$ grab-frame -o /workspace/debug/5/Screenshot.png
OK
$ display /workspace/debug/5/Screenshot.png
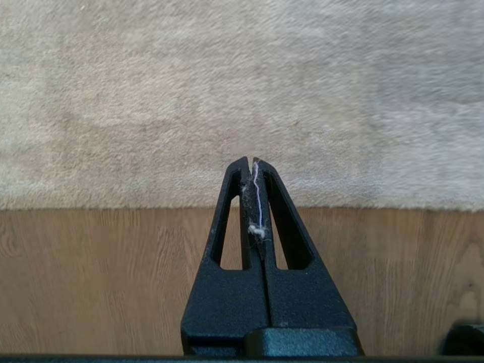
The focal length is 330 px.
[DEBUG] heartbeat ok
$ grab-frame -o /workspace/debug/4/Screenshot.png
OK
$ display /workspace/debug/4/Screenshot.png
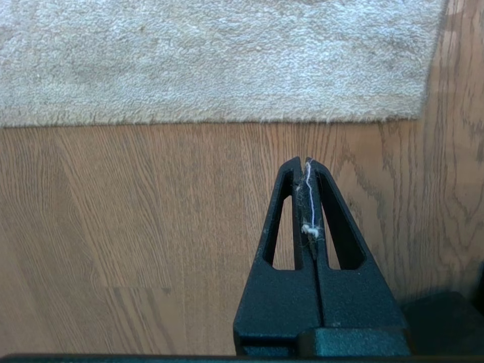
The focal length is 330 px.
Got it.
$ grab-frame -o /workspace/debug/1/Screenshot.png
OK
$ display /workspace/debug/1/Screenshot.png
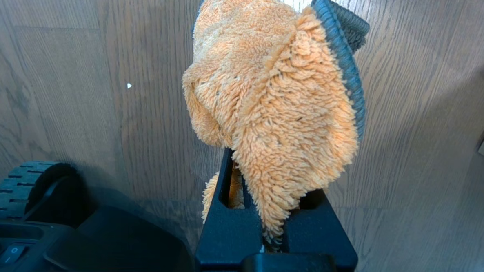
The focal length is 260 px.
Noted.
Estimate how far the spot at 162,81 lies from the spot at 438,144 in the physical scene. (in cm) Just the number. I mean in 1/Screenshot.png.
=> 47.0
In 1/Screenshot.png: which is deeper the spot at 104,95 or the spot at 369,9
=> spot at 104,95
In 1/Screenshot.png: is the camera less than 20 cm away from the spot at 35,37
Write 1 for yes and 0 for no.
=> 0
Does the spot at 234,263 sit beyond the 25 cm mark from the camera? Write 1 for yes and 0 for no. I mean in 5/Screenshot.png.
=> 1
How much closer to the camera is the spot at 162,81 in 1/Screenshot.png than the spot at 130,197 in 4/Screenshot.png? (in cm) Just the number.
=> 9.4
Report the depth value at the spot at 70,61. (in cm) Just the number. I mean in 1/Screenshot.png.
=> 39.7
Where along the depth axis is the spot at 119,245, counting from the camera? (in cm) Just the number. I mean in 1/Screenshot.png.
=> 40.4
